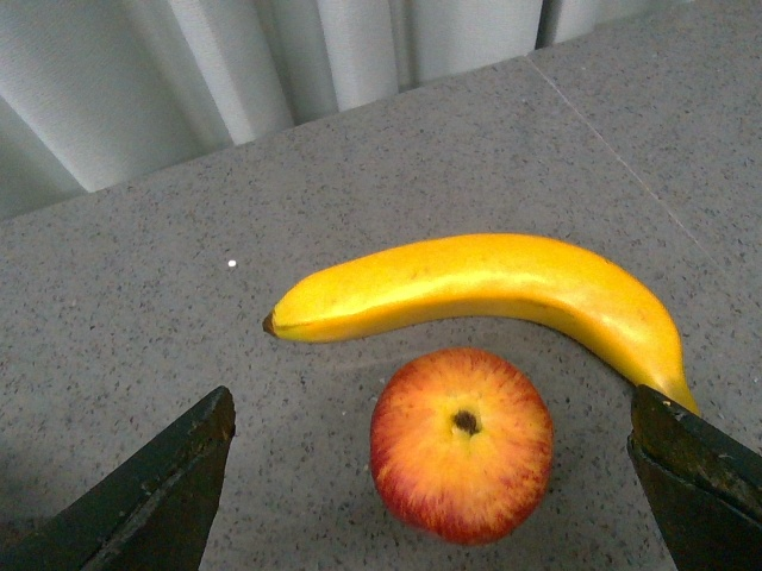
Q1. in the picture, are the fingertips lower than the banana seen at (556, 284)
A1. Yes.

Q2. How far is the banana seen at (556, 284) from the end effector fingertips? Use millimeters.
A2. 128 mm.

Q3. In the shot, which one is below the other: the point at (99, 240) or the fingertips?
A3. The fingertips.

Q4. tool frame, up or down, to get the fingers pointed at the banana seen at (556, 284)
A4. Down.

